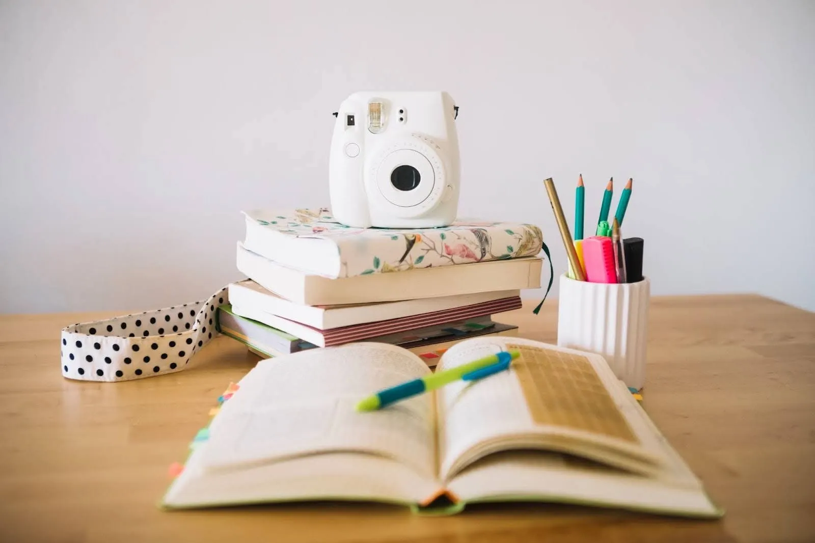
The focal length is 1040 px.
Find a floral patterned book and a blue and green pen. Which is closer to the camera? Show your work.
Floral patterned book: pixel (381, 244), depth ≈ 84.4 cm
Blue and green pen: pixel (440, 380), depth ≈ 72.4 cm
Depths: 72.4 < 84.4
Closer: blue and green pen
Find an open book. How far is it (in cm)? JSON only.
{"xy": [439, 434], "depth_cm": 69.6}
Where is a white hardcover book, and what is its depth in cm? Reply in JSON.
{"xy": [389, 281], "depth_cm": 86.3}
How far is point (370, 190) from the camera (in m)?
0.94
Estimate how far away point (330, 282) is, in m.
0.83
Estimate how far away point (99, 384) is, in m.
0.85
